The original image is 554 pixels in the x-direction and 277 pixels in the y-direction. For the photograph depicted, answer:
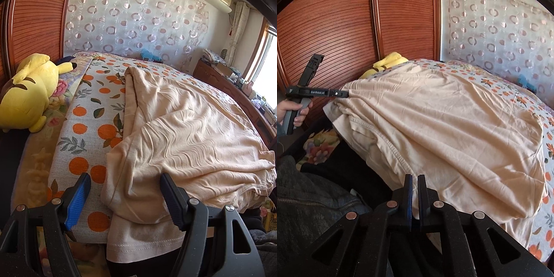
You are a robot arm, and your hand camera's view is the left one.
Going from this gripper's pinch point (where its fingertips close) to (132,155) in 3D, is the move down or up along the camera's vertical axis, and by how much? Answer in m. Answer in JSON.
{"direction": "up", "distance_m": 0.025}

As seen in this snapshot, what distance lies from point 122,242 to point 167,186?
0.060 metres

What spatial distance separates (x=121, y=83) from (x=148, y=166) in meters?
0.204

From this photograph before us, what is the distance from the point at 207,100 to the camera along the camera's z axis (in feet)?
1.076

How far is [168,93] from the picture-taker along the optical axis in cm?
23.0

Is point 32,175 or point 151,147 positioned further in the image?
point 32,175

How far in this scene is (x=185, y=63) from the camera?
6.313ft

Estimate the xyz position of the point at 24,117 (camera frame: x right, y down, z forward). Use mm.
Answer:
(-372, -76, 307)

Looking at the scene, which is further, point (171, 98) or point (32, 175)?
point (32, 175)

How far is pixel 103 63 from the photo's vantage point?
1.029 feet

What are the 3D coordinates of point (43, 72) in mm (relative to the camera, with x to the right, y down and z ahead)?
(-369, -274, 377)

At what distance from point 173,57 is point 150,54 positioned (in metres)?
0.385

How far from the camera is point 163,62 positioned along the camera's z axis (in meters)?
1.889

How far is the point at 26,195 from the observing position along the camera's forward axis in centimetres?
24.7

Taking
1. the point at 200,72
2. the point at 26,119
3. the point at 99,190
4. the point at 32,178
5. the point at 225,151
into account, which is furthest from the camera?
the point at 200,72

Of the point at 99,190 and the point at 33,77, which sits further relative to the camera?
the point at 33,77

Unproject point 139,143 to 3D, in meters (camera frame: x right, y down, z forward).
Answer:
(0.001, 0.005, 0.121)

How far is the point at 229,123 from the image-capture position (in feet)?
0.973

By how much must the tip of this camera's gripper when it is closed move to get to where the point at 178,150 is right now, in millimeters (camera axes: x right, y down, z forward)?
(59, -26, 14)

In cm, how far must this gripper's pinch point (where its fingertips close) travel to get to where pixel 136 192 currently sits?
2.9

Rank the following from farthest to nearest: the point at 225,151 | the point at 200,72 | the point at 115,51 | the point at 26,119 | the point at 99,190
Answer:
the point at 200,72 → the point at 115,51 → the point at 26,119 → the point at 225,151 → the point at 99,190

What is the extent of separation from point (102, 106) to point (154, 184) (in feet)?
0.451

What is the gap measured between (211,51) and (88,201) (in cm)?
259.7

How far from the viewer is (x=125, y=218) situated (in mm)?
96

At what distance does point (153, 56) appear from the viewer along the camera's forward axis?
1810mm

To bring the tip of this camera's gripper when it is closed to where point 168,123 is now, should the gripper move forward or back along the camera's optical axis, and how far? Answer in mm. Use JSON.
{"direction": "forward", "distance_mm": 28}

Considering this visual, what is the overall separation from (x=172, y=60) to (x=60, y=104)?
2.029 m
